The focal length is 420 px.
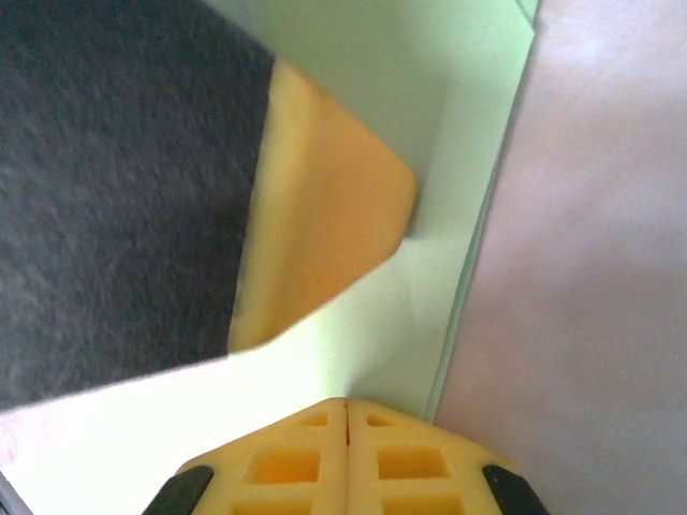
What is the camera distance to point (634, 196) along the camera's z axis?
6.1cm

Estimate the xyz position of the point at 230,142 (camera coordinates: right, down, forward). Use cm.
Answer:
(-1.2, -1.3, 4.4)

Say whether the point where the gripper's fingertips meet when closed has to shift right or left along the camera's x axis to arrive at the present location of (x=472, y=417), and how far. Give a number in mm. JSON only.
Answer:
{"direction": "right", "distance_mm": 24}

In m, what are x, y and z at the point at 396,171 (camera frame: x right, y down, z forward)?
(0.008, -0.014, 0.067)

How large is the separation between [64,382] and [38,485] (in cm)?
21.7

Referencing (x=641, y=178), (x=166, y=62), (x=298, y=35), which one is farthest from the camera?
(x=298, y=35)

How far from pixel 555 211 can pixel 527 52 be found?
0.03m

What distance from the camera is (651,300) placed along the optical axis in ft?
0.20

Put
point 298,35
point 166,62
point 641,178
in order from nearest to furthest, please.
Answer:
1. point 166,62
2. point 641,178
3. point 298,35

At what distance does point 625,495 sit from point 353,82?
8.6 cm

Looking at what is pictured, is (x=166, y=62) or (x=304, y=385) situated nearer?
(x=166, y=62)

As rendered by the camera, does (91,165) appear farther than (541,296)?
No

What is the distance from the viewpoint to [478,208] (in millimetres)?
73

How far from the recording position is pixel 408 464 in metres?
0.07

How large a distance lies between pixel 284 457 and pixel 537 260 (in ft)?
0.18

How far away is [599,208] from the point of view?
0.208 feet

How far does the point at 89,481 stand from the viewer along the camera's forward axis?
17.3 cm

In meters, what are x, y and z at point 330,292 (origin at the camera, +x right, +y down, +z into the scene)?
(-0.002, 0.005, 0.064)

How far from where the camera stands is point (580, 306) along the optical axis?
6.7cm

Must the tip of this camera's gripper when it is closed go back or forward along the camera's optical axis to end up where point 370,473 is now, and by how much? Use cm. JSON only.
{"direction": "back", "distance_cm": 3.1}

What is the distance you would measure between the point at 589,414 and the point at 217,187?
67mm

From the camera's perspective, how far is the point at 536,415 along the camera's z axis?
0.07 meters

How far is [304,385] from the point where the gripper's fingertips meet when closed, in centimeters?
1.4

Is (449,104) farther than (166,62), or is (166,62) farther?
(449,104)

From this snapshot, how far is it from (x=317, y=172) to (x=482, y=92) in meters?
0.04

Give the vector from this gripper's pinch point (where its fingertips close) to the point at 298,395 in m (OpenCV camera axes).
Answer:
(-0.011, -0.003, 0.009)

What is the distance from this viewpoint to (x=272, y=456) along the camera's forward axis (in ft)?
0.23
